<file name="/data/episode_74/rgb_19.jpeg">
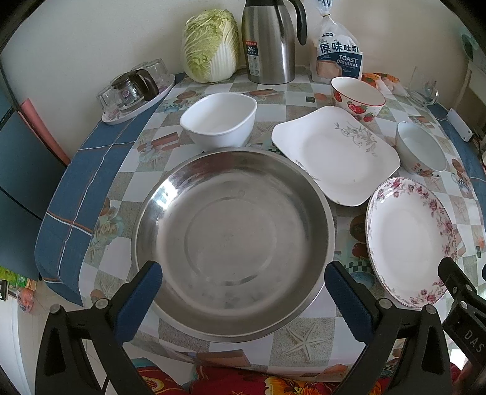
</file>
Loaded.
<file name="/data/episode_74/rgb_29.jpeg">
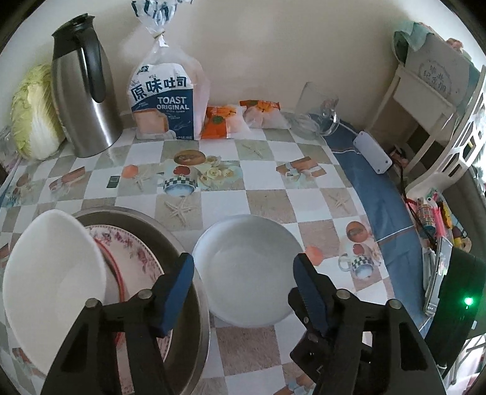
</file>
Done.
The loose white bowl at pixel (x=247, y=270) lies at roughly eight inches from the camera.
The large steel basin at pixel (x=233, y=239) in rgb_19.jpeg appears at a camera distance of nine inches.
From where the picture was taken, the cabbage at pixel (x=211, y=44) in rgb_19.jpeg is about thirteen inches away.
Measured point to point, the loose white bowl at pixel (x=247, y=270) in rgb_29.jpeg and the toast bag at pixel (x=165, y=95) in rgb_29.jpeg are eleven inches apart.
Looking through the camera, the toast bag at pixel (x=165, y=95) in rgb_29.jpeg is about ten inches away.
